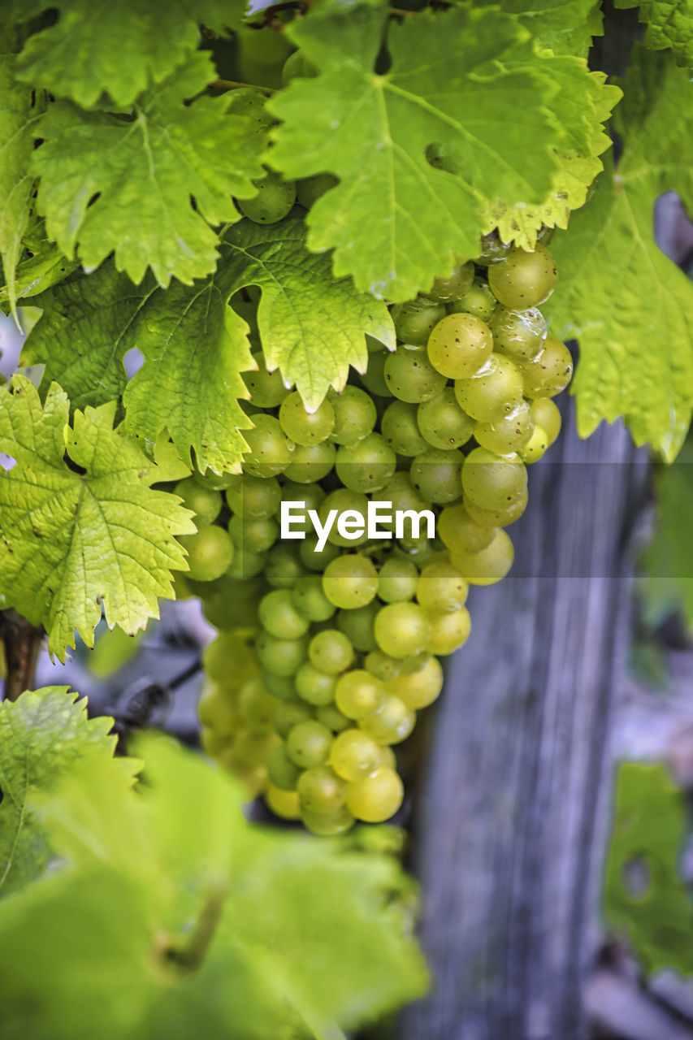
Query: Can you estimate how wide the grape cluster actually is?
Result: 8.6 centimetres
Query: Of the grape cluster and the grape leaf at <150, 175>, which one is farther from the camera?
Result: The grape cluster
Query: What's the green grape at <523, 278>'s width?
Result: 1.4 centimetres
Query: What depth does the camera see the green grape at <523, 278> at?
Result: 23.7 centimetres
